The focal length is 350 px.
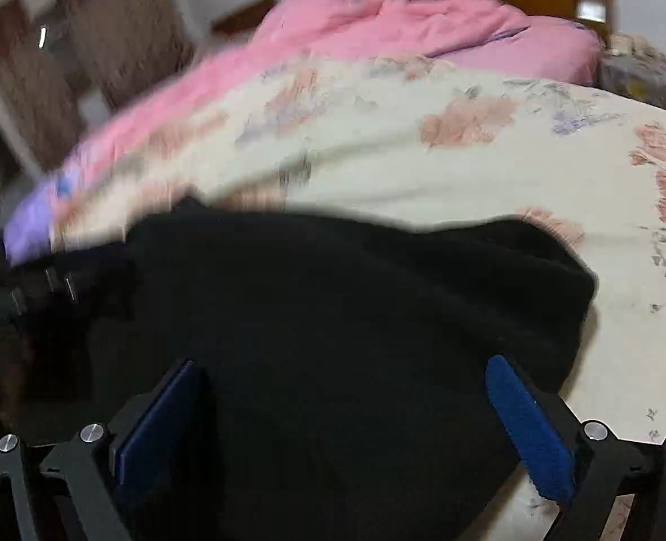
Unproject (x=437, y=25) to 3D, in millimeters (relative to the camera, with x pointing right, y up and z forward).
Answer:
(321, 770, 861)

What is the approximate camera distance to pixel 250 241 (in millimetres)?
151

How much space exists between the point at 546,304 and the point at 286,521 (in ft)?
0.392

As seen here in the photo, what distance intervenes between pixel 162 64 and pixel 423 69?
436.1 centimetres

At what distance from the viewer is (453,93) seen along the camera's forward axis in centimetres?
32.9

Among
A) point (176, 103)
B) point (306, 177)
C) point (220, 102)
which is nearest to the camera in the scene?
point (306, 177)

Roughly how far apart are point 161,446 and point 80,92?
14.761 ft

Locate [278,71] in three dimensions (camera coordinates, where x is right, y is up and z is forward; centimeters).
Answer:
(-11.0, 38.9, 60.0)

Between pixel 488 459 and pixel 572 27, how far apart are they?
4.650 feet

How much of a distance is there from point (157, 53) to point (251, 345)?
15.307ft

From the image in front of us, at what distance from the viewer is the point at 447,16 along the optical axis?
0.933 m

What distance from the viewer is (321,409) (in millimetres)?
104

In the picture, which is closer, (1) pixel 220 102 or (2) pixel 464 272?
(2) pixel 464 272

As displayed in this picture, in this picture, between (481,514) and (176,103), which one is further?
(176,103)

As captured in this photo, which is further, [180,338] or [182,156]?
[182,156]

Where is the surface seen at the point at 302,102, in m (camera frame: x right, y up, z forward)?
(-0.047, 0.250, 0.476)

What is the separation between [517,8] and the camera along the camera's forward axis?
99.2 centimetres

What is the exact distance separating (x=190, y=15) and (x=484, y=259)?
472.2cm

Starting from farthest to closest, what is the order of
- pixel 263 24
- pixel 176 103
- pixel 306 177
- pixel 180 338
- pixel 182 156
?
pixel 263 24 > pixel 176 103 > pixel 182 156 > pixel 306 177 > pixel 180 338

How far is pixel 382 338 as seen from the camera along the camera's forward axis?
0.378ft

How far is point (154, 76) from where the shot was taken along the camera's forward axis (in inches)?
133.30

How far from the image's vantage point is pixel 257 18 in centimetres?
250.2

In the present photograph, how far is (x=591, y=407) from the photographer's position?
0.108 meters
